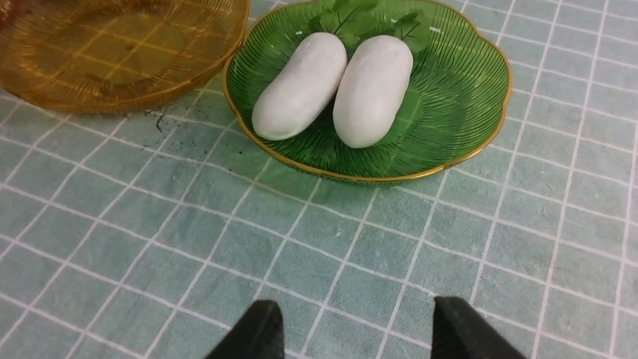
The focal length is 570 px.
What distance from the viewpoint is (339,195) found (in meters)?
0.470

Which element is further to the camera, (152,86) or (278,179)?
(152,86)

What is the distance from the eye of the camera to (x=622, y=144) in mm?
499

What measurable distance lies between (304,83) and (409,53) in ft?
0.354

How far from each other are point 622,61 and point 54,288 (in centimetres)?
55.9

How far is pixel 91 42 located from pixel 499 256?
457 mm

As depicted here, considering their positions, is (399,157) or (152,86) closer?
(399,157)

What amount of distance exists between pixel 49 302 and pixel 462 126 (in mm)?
361

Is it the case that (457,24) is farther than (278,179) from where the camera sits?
Yes

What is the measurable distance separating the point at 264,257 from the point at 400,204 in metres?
0.119

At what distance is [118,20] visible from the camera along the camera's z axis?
24.64 inches

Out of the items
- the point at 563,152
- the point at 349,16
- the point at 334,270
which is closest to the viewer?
the point at 334,270

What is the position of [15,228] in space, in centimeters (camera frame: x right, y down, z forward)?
(-23.9, 3.9, 46.0)

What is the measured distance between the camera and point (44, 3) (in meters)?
0.599

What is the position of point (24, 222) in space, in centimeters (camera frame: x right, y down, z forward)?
(-23.4, 3.4, 46.3)

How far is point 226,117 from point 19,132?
0.613 feet

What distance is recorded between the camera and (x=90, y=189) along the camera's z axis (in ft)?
1.572

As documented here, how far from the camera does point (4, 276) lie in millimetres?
433

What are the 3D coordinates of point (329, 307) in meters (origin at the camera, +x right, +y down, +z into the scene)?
(0.008, 0.091, 0.402)

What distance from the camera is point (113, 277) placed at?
0.425m

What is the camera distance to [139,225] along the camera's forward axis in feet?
1.486

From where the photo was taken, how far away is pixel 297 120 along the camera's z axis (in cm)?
47.6

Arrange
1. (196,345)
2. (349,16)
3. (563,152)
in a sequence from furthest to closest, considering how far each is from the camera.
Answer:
1. (349,16)
2. (563,152)
3. (196,345)
